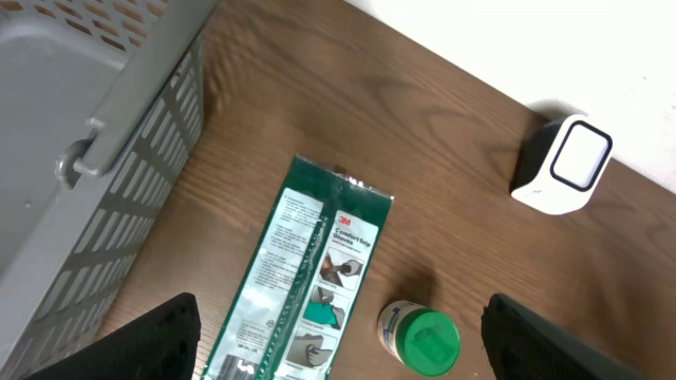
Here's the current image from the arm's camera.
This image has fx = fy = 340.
Depth to the spot at pixel 160,291, please. 37.6 cm
Which is the far one, the spot at pixel 353,223 or the spot at pixel 180,137? the spot at pixel 353,223
Which is at a greater distance from the camera, the spot at pixel 236,270 or the spot at pixel 550,131? the spot at pixel 550,131
From the camera, how far is the spot at pixel 356,262? 42.5 cm
How far is it from the spot at pixel 353,223 over to the spot at pixel 160,291? 23.4 cm
Say the depth of the spot at pixel 405,279. 44.9 cm
Determine the distance from the spot at pixel 236,270 to the spot at pixel 180,137. 17.7 cm
